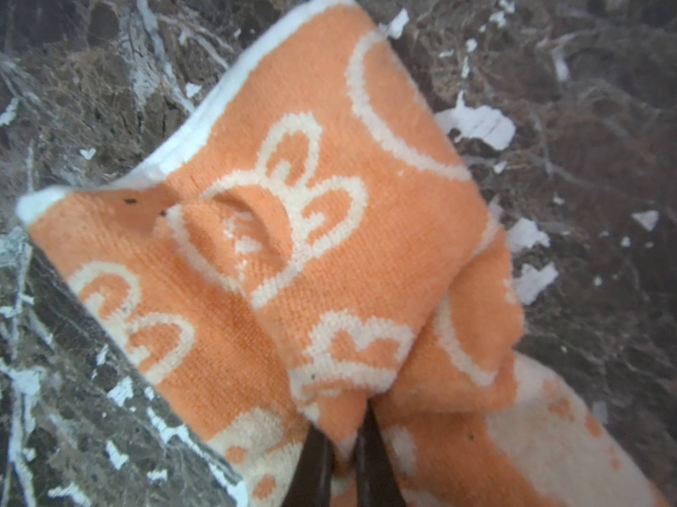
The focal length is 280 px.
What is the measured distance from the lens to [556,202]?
0.312ft

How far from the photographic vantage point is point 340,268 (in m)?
0.075

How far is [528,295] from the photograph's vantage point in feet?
0.313

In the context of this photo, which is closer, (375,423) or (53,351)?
(375,423)

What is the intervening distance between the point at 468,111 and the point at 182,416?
0.438ft

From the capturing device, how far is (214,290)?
0.287 feet

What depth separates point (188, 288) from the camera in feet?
0.280

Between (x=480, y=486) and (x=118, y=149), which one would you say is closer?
(x=480, y=486)

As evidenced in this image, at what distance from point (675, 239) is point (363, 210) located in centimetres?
10.3

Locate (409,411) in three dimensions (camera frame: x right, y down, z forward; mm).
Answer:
(20, 41, 78)

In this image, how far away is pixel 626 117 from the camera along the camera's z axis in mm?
93

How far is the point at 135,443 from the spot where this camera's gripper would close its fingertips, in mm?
87

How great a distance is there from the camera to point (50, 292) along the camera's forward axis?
0.122 metres

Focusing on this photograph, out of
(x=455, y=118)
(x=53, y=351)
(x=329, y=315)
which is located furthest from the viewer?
(x=53, y=351)

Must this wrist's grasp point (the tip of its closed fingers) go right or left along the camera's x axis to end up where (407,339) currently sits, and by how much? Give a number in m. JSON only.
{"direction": "right", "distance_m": 0.018}

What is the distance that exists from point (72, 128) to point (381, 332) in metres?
0.152

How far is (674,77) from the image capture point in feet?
0.298

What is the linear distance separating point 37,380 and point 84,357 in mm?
25

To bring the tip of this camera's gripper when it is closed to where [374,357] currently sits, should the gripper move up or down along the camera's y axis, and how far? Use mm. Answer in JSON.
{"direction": "up", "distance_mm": 26}

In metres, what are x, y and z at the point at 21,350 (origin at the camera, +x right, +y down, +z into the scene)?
(-0.137, 0.039, 0.124)

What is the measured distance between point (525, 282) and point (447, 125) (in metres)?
0.058

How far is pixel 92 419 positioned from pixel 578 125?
0.212 meters

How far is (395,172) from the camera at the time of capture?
0.241 feet

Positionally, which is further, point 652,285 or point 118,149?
point 118,149

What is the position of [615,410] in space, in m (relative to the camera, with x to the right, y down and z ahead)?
(0.090, 0.048, 0.091)

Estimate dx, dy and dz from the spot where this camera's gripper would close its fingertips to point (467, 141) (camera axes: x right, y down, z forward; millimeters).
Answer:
(46, -87, 5)

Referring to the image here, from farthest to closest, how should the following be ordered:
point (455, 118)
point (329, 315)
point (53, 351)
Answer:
point (53, 351) > point (455, 118) > point (329, 315)
